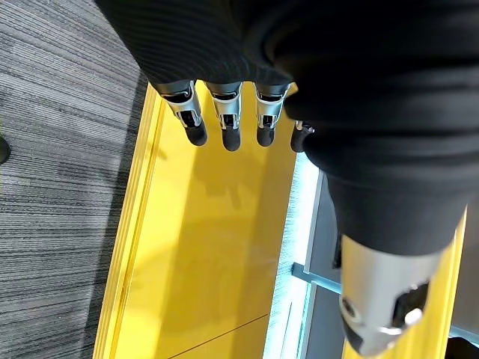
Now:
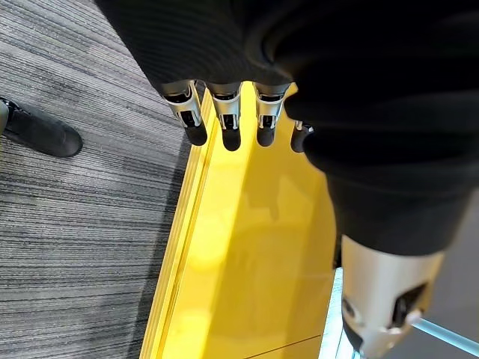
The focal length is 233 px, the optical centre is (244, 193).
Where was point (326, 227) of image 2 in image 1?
[268, 220]
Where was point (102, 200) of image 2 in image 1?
[37, 208]
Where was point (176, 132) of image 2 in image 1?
[117, 133]
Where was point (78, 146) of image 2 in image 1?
[6, 153]
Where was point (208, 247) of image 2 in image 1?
[155, 248]
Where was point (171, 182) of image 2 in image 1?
[114, 186]
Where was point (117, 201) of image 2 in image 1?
[54, 209]
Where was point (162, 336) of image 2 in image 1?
[114, 336]
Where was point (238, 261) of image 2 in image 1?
[186, 258]
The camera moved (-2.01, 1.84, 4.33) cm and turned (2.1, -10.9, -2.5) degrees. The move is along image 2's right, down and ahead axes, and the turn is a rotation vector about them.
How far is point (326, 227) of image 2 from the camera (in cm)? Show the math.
Same point in image 1: (268, 220)
Lens distortion: small
With the camera's turn undone = (268, 220) rotated by (-2.1, 10.9, 2.5) degrees = (313, 232)
Disparity in x = 313 - 326 = -13 px
Pixels from centre = 313 - 244 = 69 px
Depth = (focal length · move right - pixels from centre · move ahead) / disparity = (233 · (-2.01) - 69 · 4.33) / (-13) = (-468.33 - 298.77) / (-13) = -767.1 / (-13) = 59.0 cm
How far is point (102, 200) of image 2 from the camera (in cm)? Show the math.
Same point in image 1: (37, 208)
Lens distortion: small
With the camera's turn undone = (37, 208) rotated by (-2.1, 10.9, 2.5) degrees = (105, 207)
Disparity in y = 207 - 200 = 7 px, too small to triangulate
Depth by eye ≈ 48.6 cm
